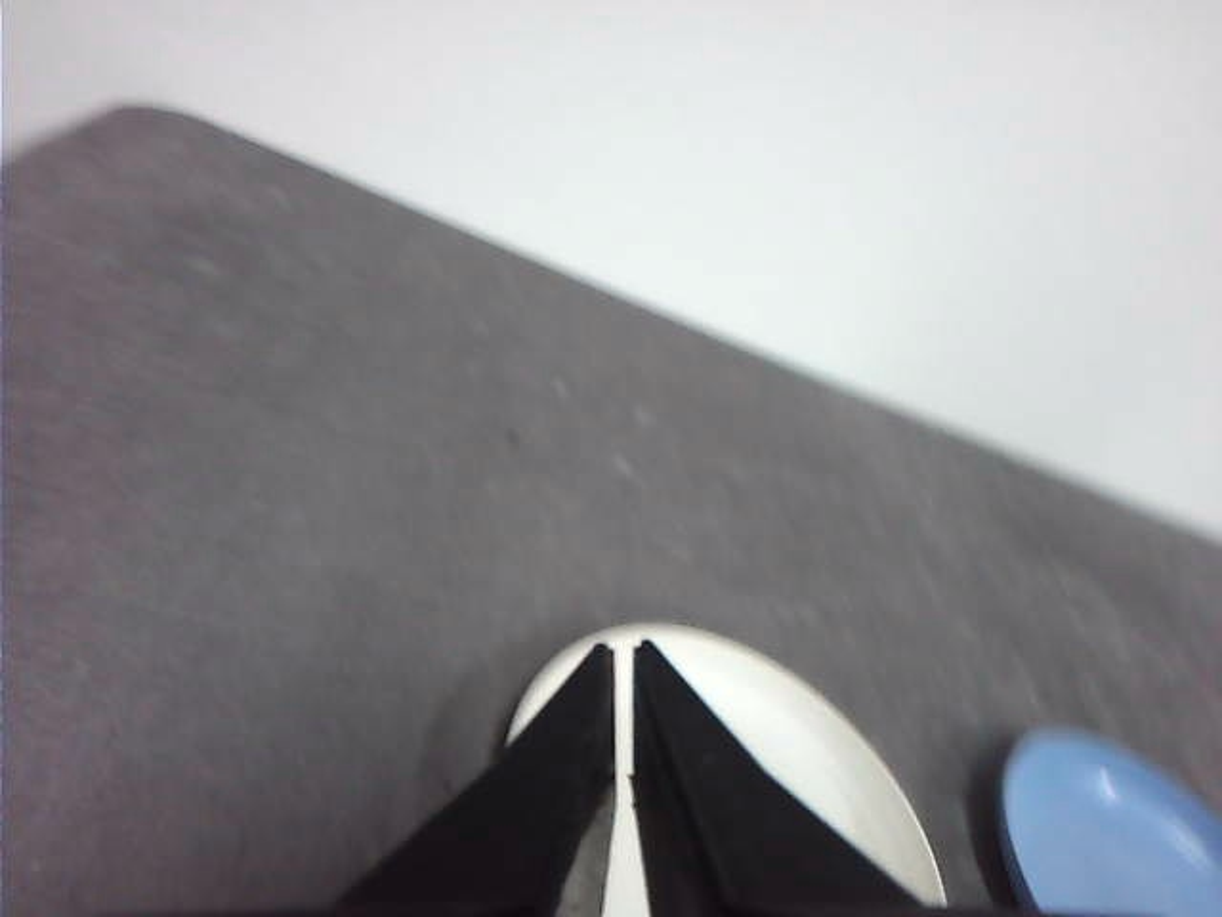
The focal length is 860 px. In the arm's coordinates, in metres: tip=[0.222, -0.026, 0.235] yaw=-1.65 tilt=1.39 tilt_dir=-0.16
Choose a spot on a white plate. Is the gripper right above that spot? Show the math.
White plate: at (821, 767)
Going straight down, the gripper lands: below the image
Offset right in the image ≈ 0.189 m
Offset up in the image ≈ 0.193 m
Image right, in the arm's axes = (cos(yaw), sin(yaw)) = (cos(-1.65), sin(-1.65)) = (-0.079, -0.997)
Image up, in the arm's axes = (-sin(yaw), cos(yaw)) = (0.997, -0.079)
Move = offset right × image right + offset up × image up = 0.189 × (-0.079, -0.997) + 0.193 × (0.997, -0.079) = (0.177, -0.204) m
Target = tip + move = (0.222, -0.026) + (0.177, -0.204) = (0.399, -0.230) m
Distance to move = √(0.177² + (-0.204)²) = 0.270 m
Lined up (within 0.02 m)? 0.270 ≥ 0.02, so no
